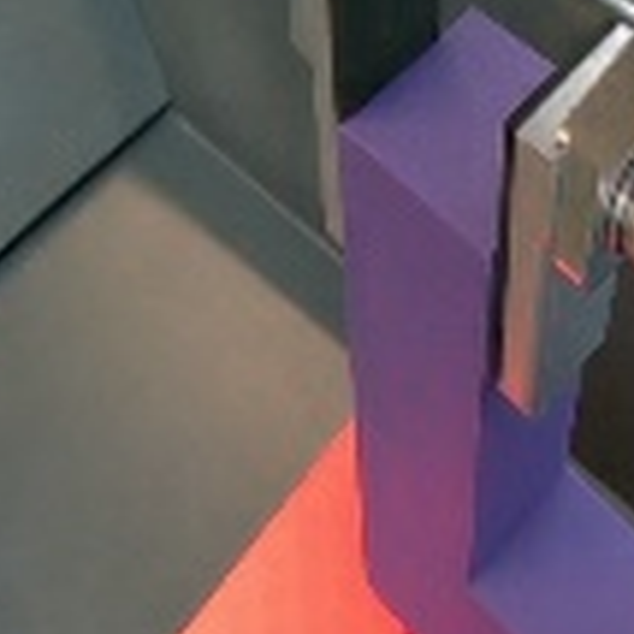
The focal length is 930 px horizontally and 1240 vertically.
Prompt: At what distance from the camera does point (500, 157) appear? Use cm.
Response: Point (500, 157) sits 13 cm from the camera.

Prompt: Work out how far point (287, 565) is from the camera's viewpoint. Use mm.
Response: Point (287, 565) has a depth from the camera of 350 mm.

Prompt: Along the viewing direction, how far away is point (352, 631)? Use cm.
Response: The z-distance from the camera to point (352, 631) is 33 cm.

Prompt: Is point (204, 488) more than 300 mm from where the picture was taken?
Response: yes

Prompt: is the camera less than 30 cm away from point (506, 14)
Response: no

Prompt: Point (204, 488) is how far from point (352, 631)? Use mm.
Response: The distance from point (352, 631) to point (204, 488) is 120 mm.

